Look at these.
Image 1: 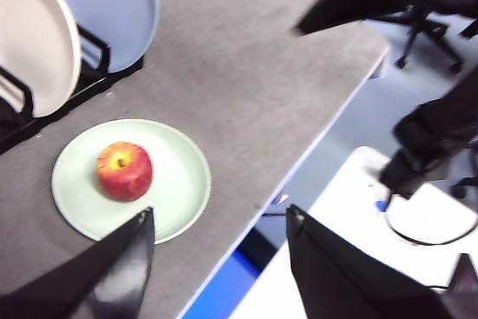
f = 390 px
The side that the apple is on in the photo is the left.
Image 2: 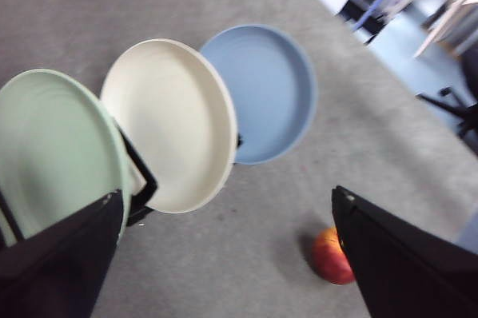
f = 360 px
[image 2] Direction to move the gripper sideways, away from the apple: left.
